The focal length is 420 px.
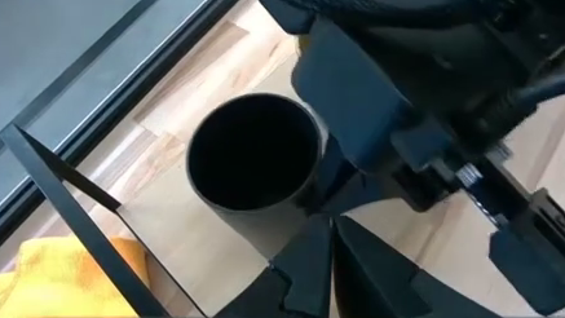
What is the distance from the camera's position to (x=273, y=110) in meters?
0.262

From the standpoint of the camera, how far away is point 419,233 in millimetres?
374

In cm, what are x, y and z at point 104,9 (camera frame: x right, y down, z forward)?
(-82.3, -69.0, 194.5)

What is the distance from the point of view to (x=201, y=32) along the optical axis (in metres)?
0.524

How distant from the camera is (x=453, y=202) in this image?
38.3 cm

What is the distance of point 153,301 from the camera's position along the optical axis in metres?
0.200

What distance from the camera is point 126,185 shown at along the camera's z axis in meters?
0.438

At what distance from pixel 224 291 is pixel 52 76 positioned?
1.772 meters

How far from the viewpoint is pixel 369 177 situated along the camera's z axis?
0.671 ft

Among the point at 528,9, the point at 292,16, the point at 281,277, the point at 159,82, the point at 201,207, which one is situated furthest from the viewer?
the point at 159,82

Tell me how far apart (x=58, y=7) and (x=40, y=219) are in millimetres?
1912

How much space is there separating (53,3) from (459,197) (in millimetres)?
2178

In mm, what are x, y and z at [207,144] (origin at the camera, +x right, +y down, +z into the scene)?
(-45, -9, 257)

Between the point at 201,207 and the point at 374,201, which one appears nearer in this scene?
the point at 374,201

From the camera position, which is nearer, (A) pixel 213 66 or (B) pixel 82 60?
(A) pixel 213 66

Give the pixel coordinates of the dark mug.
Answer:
[256,168]

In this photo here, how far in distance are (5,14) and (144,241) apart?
214.8cm

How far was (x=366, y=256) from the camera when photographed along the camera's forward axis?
0.260ft
